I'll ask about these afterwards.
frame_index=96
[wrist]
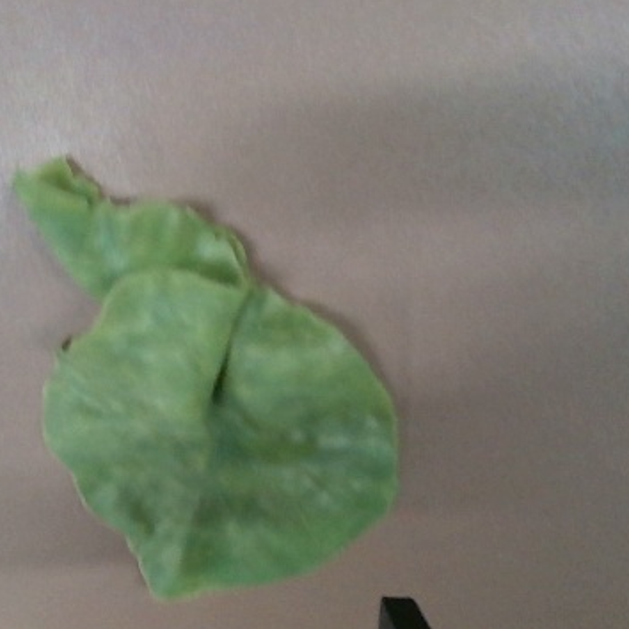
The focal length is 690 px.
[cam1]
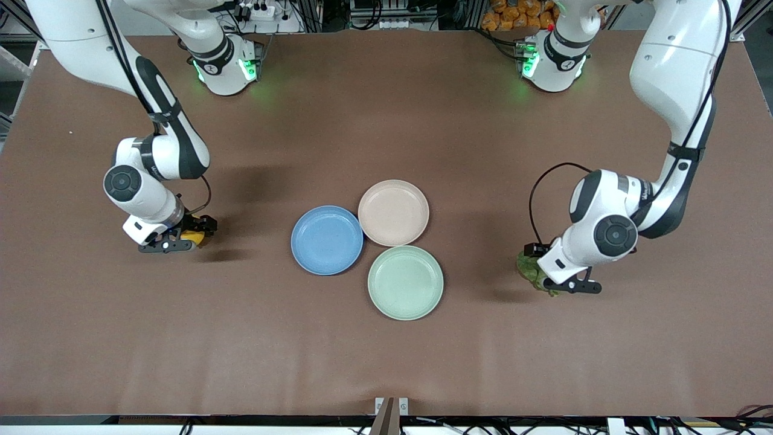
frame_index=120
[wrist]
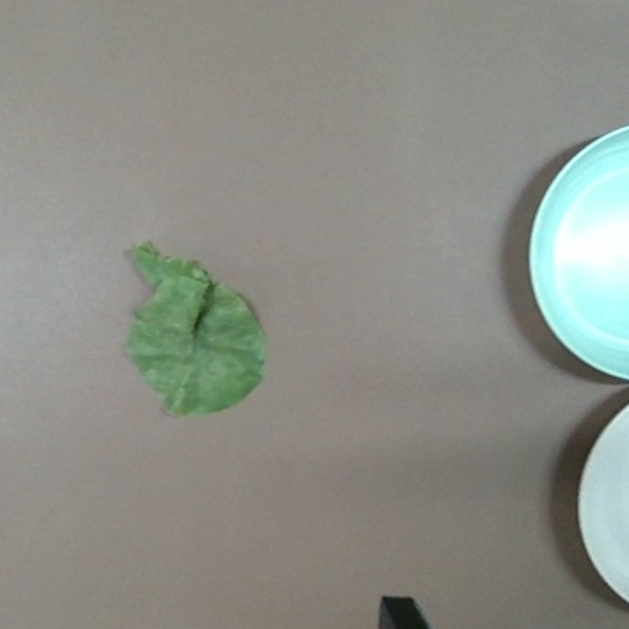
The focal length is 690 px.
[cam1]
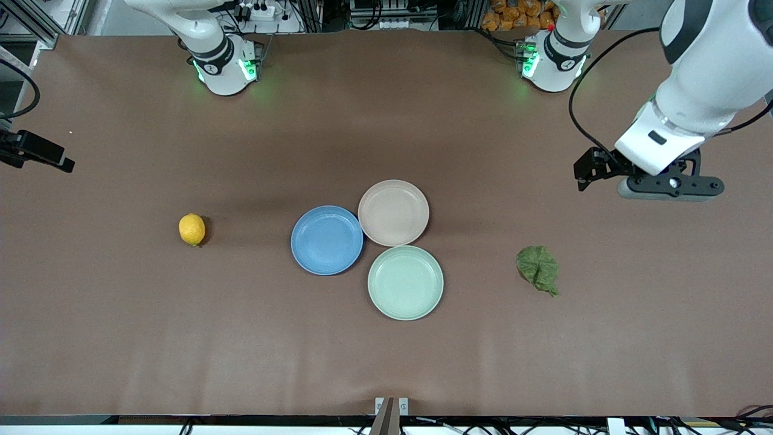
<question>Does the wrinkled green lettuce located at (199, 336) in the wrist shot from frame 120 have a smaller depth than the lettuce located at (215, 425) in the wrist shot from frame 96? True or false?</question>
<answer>false</answer>
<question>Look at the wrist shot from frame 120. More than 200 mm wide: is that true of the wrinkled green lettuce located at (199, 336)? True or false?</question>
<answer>false</answer>
